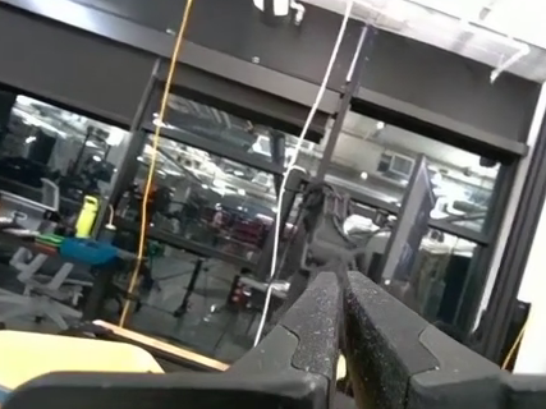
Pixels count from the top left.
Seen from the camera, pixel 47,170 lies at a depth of 3.39 meters.
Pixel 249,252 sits 3.55 meters from the camera.
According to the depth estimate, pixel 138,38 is 3.35 meters from the camera.
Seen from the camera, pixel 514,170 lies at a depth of 3.52 meters.
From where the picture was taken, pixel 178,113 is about 3.59 meters away.
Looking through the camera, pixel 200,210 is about 3.56 meters away.
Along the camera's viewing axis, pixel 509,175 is 3.54 meters out.
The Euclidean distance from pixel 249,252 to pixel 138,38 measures 1.93 meters.
